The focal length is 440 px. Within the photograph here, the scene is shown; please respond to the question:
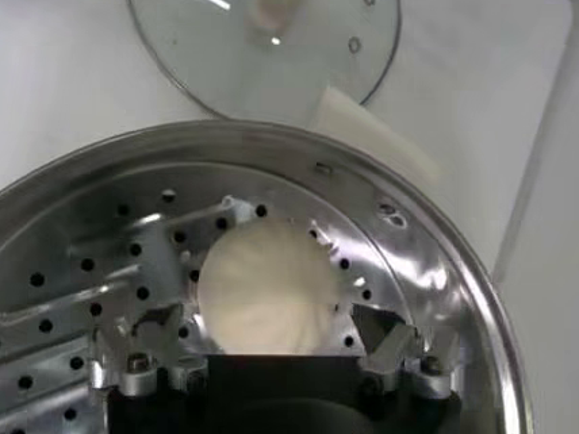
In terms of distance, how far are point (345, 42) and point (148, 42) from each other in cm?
19.7

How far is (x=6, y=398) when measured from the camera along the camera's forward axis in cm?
19.8

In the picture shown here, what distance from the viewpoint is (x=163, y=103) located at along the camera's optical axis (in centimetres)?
38.0

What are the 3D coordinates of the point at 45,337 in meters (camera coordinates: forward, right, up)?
(0.231, -0.134, -0.066)

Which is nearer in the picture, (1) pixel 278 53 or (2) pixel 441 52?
(1) pixel 278 53

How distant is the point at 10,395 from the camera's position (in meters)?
0.199

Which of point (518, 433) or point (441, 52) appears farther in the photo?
point (441, 52)

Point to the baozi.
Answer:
[271,290]

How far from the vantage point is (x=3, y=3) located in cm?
33.3

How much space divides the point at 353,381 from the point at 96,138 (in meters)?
0.299

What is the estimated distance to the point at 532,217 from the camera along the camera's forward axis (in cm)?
51.9

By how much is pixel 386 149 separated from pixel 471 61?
0.520 feet

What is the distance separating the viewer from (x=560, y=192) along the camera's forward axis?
50.2 centimetres

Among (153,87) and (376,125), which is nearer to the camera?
(153,87)

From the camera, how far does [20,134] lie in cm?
33.5

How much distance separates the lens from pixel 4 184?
33.0 cm

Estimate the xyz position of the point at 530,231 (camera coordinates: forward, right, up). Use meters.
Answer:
(0.511, 0.263, -0.016)

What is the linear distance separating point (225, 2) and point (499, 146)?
34.6cm
